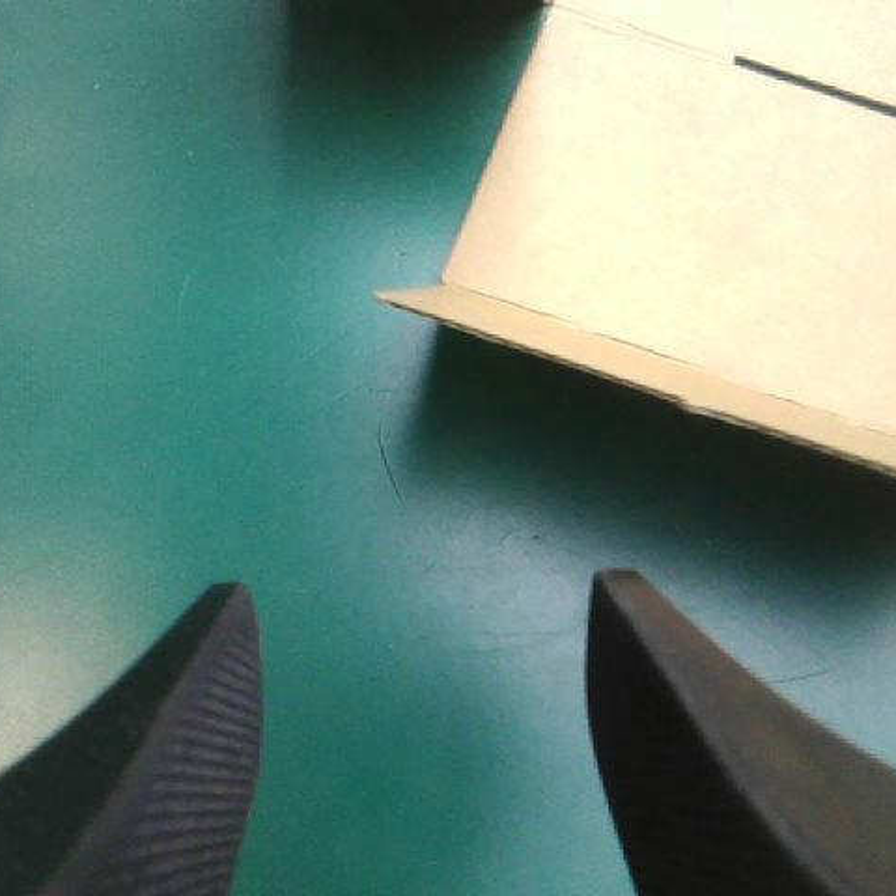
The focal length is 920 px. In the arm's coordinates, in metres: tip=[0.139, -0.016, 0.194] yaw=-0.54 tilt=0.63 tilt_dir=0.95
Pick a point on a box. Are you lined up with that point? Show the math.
Box: pixel (758, 243)
Where the gripper would land if it went straight down: (396, 648)
Offset right in the image ≈ 0.109 m
Offset up in the image ≈ 0.113 m
Image right, in the arm's axes = (cos(yaw), sin(yaw)) = (cos(-0.54), sin(-0.54)) = (0.858, -0.514)
Image up, in the arm's axes = (-sin(yaw), cos(yaw)) = (0.514, 0.858)
Move = offset right × image right + offset up × image up = 0.109 × (0.858, -0.514) + 0.113 × (0.514, 0.858) = (0.152, 0.041) m
New position = tip + move = (0.139, -0.016) + (0.152, 0.041) = (0.291, 0.025) m
Length of the move = √(0.152² + 0.041²) = 0.157 m
Lined up (within 0.02 m)? 0.157 ≥ 0.02, so no
